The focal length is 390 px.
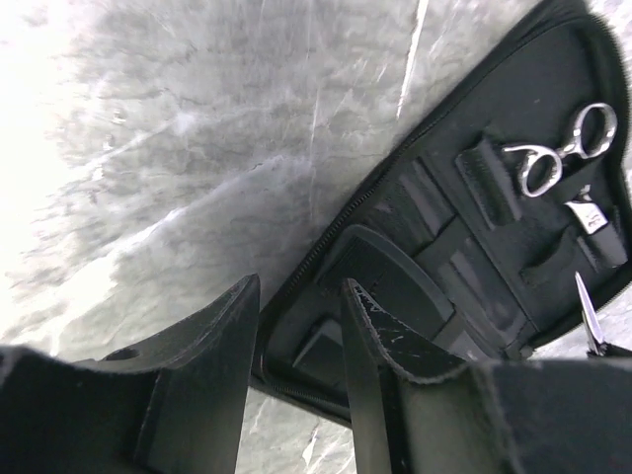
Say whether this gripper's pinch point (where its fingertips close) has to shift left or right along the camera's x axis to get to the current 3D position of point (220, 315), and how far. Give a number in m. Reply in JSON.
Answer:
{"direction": "left", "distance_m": 0.019}

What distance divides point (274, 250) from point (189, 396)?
0.098 metres

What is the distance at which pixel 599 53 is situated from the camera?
0.559 feet

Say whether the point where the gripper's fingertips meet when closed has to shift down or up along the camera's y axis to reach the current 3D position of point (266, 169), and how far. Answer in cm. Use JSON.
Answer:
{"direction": "up", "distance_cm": 4.4}

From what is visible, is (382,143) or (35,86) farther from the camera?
(382,143)

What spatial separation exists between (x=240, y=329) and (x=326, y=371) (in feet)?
0.305

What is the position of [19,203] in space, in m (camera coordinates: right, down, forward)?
(-0.093, -0.011, 0.120)

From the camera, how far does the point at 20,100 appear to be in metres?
0.107

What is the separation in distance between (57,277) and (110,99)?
66 mm

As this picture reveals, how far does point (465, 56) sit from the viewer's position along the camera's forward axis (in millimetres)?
154

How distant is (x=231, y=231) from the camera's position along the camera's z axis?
15.3 cm

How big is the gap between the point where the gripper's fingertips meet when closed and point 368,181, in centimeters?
5.3

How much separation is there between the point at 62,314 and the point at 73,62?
89mm

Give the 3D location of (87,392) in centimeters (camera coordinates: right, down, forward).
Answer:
(-2.6, 1.8, 4.4)

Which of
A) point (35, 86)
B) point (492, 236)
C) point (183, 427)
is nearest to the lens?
point (183, 427)

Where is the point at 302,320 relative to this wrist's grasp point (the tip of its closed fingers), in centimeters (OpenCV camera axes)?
(0.0, 1.9, 2.8)

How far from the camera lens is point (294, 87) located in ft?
0.441

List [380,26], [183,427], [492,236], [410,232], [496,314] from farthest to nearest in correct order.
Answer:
[496,314] > [492,236] > [410,232] > [380,26] > [183,427]

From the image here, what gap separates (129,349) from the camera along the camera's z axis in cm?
7.9

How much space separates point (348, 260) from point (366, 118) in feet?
0.198

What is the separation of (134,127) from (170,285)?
6.3 centimetres

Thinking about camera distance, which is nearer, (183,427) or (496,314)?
(183,427)

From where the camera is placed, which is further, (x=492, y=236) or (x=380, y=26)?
(x=492, y=236)

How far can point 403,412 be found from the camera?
5.1cm

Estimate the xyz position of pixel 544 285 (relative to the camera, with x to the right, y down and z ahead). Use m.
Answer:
(0.148, 0.030, 0.247)

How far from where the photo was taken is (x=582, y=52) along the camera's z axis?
16.8 centimetres

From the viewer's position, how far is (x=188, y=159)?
13.3 cm
